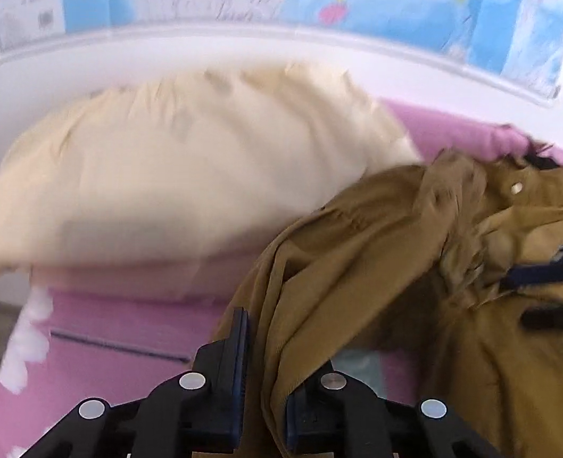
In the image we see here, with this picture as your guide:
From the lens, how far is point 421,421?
62 millimetres

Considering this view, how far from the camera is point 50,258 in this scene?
223 millimetres

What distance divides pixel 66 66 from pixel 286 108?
0.37 metres

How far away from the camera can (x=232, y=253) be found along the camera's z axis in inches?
9.62

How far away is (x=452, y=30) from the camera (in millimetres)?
355

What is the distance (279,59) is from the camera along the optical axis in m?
0.40

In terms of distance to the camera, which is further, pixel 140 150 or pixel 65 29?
pixel 65 29

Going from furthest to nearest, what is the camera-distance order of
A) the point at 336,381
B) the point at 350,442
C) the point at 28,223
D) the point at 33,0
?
the point at 33,0 > the point at 28,223 > the point at 336,381 > the point at 350,442

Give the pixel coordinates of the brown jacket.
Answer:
(371, 276)

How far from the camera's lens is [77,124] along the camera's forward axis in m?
0.27

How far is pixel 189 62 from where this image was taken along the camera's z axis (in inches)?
15.92

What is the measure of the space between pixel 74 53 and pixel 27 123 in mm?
158

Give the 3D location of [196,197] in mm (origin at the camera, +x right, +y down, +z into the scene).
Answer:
(-61, -23, 232)

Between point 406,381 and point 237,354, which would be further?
point 406,381

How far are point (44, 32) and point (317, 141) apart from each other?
44.1cm

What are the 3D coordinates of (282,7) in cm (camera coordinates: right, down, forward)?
(0.6, -29.4, 36.8)

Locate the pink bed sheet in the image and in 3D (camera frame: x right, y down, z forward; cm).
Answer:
(110, 329), at (-13.4, 8.0, 22.8)

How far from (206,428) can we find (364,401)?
38 mm

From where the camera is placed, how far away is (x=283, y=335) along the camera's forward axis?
97 mm
